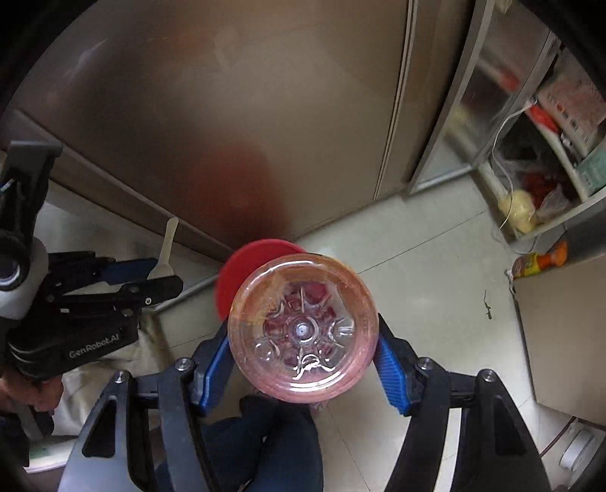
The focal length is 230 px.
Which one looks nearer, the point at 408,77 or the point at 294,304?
the point at 294,304

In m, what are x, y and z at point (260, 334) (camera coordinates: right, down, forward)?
(-0.019, 0.031, 0.091)

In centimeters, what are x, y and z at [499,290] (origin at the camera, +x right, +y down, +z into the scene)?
(60.1, 9.8, 52.3)

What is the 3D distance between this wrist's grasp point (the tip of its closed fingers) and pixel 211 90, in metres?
0.208

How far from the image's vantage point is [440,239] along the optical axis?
58.8 cm

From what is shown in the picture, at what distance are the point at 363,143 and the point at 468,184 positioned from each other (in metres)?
0.536

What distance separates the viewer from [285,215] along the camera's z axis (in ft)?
1.529

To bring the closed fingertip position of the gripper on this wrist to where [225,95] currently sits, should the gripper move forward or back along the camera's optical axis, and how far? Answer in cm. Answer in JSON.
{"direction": "forward", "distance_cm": 3.8}

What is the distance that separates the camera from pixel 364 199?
0.547 meters

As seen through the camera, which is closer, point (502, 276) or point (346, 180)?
point (346, 180)

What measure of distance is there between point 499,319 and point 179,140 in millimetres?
849

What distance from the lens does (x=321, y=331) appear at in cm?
9.0

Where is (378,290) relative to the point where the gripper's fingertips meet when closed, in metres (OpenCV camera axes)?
(0.193, 0.049, 0.458)

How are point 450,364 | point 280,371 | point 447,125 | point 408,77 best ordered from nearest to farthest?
point 280,371, point 408,77, point 447,125, point 450,364

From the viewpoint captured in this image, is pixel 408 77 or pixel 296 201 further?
pixel 296 201

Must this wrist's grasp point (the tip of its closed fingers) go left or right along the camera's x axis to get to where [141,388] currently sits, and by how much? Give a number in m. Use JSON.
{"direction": "left", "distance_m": 0.061}

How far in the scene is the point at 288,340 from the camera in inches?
3.53

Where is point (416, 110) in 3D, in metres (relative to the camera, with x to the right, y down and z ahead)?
(0.176, -0.236, 0.281)

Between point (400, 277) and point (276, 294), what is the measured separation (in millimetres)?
560

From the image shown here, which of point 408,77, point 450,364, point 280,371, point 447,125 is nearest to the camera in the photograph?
point 280,371

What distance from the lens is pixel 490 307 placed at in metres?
0.519

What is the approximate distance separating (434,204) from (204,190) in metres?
0.625

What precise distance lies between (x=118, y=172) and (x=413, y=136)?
45.7cm

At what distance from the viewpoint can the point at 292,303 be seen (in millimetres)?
94

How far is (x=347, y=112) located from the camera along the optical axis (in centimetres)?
25.3

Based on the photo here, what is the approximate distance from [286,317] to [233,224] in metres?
0.356

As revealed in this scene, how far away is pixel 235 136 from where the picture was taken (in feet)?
0.733
